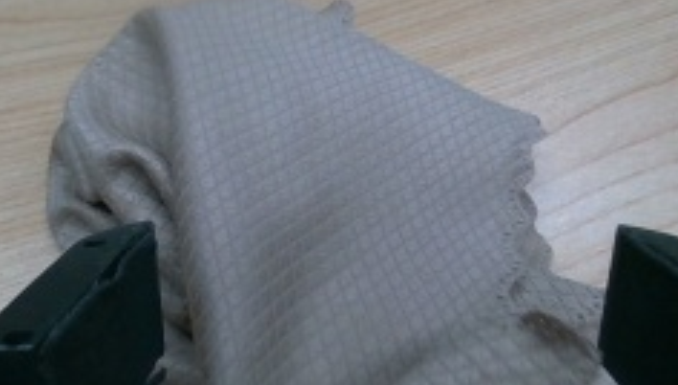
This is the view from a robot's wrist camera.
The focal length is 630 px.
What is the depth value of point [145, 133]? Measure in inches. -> Looks like 4.8 in.
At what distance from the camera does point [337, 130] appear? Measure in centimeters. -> 12.8 cm from the camera.
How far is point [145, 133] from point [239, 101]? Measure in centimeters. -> My estimate is 1.9 cm.
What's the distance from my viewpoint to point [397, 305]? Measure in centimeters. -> 11.6 cm, roughly.
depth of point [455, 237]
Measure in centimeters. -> It's roughly 12.7 cm from the lens.
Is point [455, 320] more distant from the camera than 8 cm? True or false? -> true
